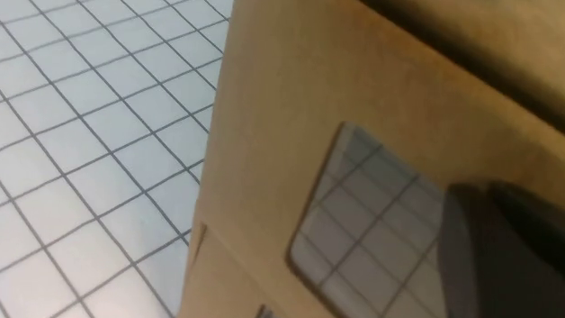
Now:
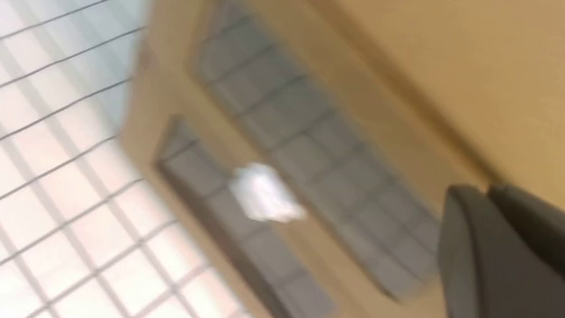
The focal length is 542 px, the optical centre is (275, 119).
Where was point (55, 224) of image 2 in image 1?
out of view
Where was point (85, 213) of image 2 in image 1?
out of view
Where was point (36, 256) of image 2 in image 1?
out of view
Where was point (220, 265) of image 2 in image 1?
out of view
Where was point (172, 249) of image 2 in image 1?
out of view
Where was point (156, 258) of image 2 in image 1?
out of view
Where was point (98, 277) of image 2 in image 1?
out of view
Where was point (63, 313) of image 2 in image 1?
out of view
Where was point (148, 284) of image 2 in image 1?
out of view
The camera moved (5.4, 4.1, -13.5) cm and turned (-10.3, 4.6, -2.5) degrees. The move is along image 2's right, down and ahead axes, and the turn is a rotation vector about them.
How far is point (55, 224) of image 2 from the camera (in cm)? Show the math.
Match in image 1: out of view, so can't triangulate
Depth by eye ~ 45.6 cm
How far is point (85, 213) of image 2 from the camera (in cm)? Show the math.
Match in image 1: out of view, so can't triangulate
Depth by eye ~ 46.8 cm
